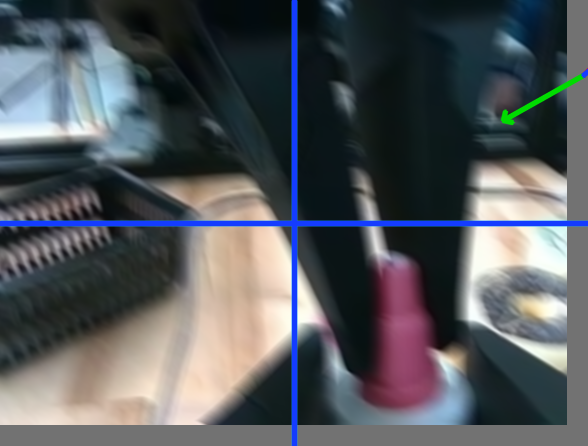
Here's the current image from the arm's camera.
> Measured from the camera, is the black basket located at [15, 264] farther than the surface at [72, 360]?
yep
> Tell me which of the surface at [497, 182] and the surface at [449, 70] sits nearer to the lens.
the surface at [449, 70]
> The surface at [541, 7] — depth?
560 mm
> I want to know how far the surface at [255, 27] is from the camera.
73 mm
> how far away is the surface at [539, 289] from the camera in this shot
291 mm
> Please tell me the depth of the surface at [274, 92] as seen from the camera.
75 mm
